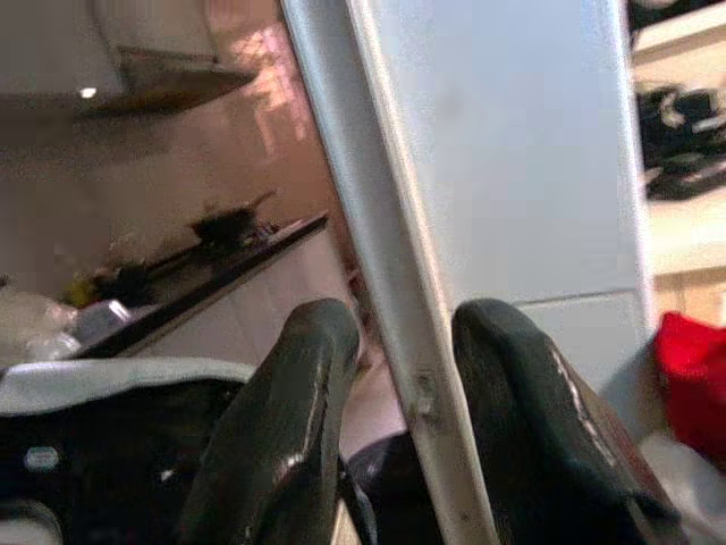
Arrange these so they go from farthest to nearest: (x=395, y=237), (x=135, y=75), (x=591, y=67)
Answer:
(x=135, y=75) > (x=395, y=237) > (x=591, y=67)

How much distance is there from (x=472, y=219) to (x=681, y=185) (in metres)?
0.41

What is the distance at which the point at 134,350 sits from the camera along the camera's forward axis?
3.000ft

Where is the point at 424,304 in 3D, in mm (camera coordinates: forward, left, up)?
(328, -40, -23)

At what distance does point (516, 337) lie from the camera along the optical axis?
0.252 feet

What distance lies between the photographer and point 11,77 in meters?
0.84

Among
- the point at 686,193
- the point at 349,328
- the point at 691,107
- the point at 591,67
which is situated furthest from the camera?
the point at 691,107

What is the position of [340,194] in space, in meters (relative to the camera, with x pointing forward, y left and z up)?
(0.312, 0.019, 0.053)

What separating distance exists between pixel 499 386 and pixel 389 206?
0.24m

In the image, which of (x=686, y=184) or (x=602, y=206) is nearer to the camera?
(x=602, y=206)

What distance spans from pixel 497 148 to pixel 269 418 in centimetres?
25.9

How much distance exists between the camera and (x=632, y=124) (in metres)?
0.26

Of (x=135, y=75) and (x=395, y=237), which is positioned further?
(x=135, y=75)

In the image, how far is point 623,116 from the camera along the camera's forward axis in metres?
0.26

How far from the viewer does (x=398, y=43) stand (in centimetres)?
27.1

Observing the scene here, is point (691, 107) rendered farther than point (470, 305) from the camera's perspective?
Yes

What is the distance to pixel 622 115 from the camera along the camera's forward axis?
261mm

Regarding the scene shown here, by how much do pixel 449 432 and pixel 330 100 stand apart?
262 mm

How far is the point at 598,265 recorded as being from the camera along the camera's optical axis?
0.30 meters

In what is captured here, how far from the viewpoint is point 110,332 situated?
88.6 centimetres

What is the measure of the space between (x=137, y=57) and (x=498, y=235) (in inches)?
42.76

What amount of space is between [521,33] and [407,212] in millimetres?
121

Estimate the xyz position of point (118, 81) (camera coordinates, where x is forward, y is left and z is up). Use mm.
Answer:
(1021, 557, 427)
